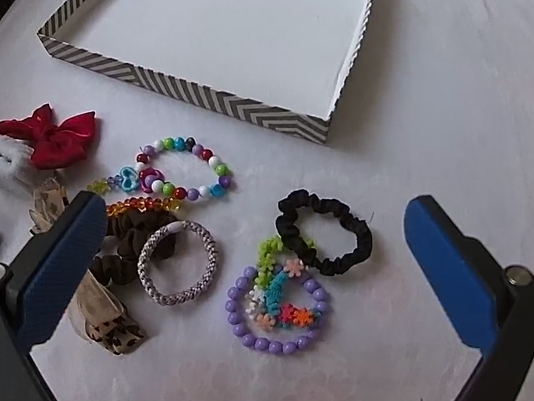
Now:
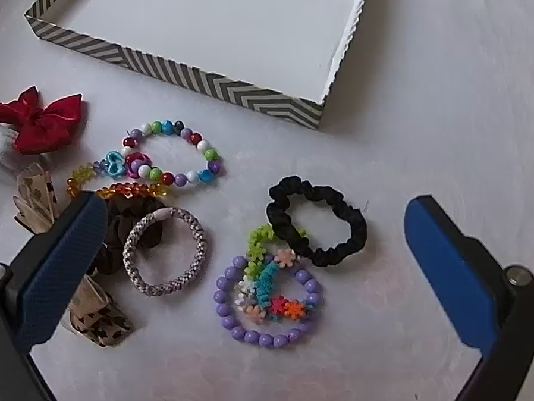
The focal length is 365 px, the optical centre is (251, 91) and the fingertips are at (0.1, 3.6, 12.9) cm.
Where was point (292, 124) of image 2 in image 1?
[300, 140]
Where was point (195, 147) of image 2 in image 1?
[206, 163]
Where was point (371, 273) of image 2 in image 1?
[377, 283]
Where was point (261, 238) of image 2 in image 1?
[270, 249]
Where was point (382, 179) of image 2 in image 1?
[387, 192]
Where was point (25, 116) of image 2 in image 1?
[39, 133]
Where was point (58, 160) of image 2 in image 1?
[73, 175]
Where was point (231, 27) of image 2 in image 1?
[239, 46]
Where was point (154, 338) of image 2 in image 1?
[167, 346]
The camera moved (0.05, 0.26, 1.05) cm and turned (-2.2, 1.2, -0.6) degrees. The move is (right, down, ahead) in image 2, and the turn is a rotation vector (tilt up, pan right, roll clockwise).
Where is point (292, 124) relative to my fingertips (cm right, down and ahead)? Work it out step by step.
In image 1: (300, 140)
Lens distortion: small
Corrected for the turn = (300, 140) rotated by (2.2, -1.2, 0.6) degrees = (292, 126)
Shift in y = 126 − 124 = 2 px, too small to triangulate
Depth ≈ 28.6 cm
Right of the camera = (x − centre x) × depth / focal length = (292 − 251) × 28.6 / 365 = 3.2 cm
Down from the camera = (y − centre y) × depth / focal length = (124 − 91) × 28.6 / 365 = 2.6 cm
From the fingertips = (right, down, depth) − fingertips = (3.2, 2.6, 28.6) − (0.1, 3.6, 12.9) = (3.1, -1.0, 15.7) cm
Between the fingers? no
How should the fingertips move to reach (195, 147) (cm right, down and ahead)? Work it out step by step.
In image 1: (206, 163)
Lens distortion: small
Corrected for the turn = (206, 163) rotated by (2.2, -1.2, 0.6) degrees = (198, 148)
Shift in x = 198 − 195 = 3 px, too small to triangulate
Depth ≈ 27.8 cm
Right of the camera = (x − centre x) × depth / focal length = (195 − 251) × 27.8 / 365 = -4.3 cm
Down from the camera = (y − centre y) × depth / focal length = (147 − 91) × 27.8 / 365 = 4.3 cm
From the fingertips = (right, down, depth) − fingertips = (-4.3, 4.3, 27.8) − (0.1, 3.6, 12.9) = (-4.4, 0.7, 14.9) cm
Between the fingers? no
